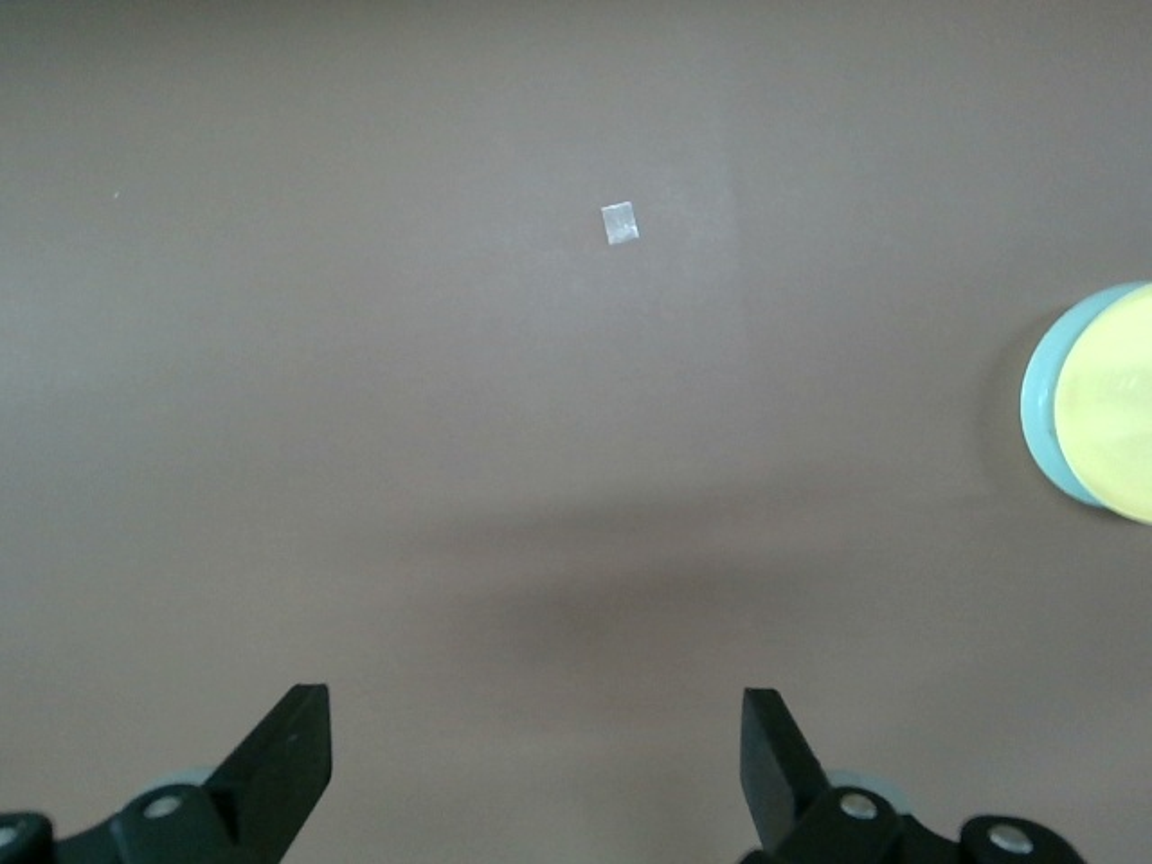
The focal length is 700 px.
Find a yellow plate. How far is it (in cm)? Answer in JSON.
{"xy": [1118, 407], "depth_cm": 51.8}
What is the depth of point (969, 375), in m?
0.557
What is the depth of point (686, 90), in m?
0.541
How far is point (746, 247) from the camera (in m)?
0.553
